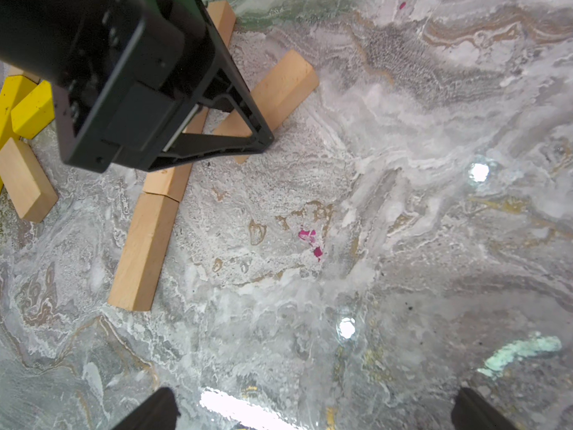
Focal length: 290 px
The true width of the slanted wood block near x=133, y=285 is twenty-eight millimetres.
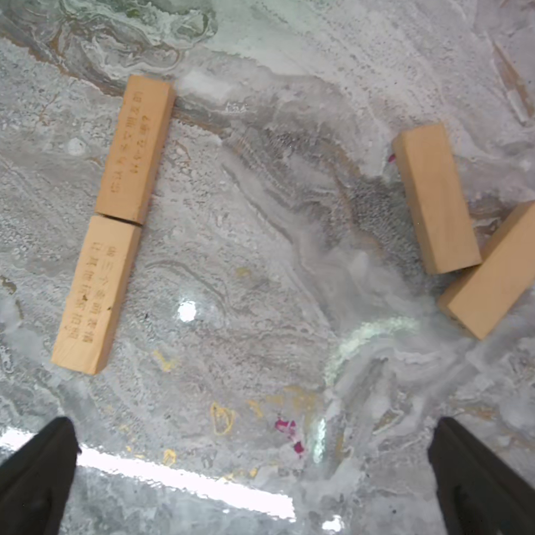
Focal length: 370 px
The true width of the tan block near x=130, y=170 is twenty-seven millimetres.
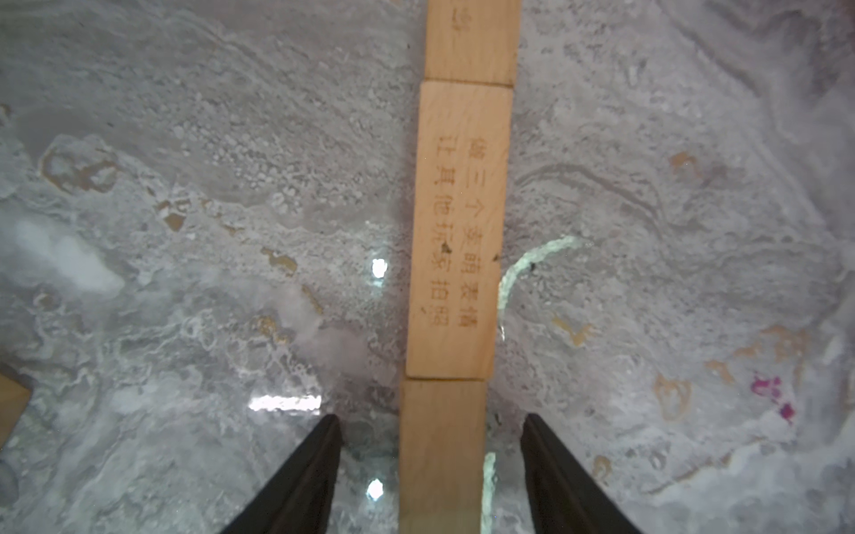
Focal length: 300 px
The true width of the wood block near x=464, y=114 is twenty-four millimetres.
